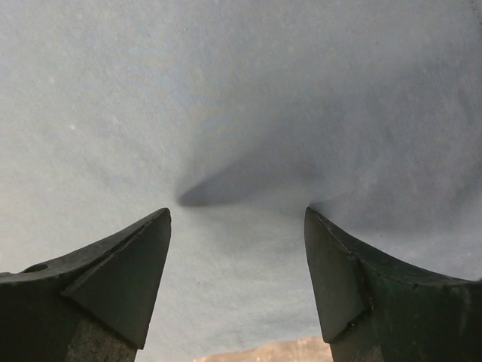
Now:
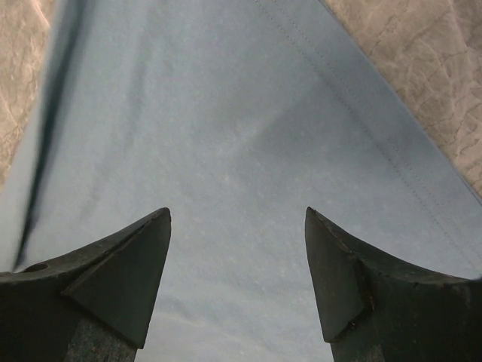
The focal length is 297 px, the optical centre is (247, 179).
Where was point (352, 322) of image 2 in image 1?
on the gripper
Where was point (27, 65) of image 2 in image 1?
out of view
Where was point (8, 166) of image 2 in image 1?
out of view
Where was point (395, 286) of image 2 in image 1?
on the gripper
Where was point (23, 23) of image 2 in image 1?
out of view
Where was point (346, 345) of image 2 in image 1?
on the gripper
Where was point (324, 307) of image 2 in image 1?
on the gripper
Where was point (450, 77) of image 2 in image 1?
out of view
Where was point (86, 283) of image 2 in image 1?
on the gripper
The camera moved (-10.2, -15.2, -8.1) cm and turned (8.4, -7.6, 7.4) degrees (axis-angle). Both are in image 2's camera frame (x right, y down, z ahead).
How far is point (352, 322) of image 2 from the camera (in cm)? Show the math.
In image 1: it moves with the camera, so can't triangulate
Depth ~ 8.1 cm
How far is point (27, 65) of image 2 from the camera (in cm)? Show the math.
In image 1: out of view, so can't triangulate
Depth ~ 21.7 cm
